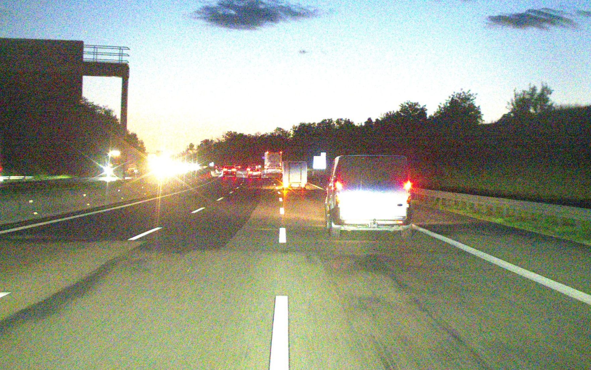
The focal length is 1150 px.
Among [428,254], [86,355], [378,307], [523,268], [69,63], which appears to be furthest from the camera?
[69,63]

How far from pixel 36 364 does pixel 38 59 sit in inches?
2364

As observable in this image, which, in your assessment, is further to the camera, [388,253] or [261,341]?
[388,253]

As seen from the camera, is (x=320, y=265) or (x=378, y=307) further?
(x=320, y=265)

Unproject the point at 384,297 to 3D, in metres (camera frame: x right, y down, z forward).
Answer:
(1.12, 1.41, 14.48)

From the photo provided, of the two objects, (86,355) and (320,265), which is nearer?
(86,355)

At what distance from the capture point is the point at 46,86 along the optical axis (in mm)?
68721

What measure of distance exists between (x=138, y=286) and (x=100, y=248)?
747 centimetres

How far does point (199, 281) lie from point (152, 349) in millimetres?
6294

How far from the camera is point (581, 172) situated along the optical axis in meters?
49.1

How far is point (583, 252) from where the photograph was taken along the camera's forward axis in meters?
22.9

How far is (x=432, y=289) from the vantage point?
15529 mm

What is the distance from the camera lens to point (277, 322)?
1204cm

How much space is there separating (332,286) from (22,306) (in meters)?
4.54

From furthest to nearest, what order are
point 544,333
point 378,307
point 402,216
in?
point 402,216 > point 378,307 > point 544,333

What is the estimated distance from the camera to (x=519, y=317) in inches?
495

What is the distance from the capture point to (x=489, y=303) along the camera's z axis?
1408 centimetres

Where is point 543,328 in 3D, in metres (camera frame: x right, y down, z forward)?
(2.53, 1.45, 11.72)

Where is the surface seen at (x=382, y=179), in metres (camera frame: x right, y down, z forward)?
(1.93, -0.13, 25.31)

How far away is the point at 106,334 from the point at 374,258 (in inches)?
408

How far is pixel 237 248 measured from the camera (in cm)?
2321

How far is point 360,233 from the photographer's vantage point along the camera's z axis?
29.0m

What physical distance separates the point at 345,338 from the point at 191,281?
18.6ft
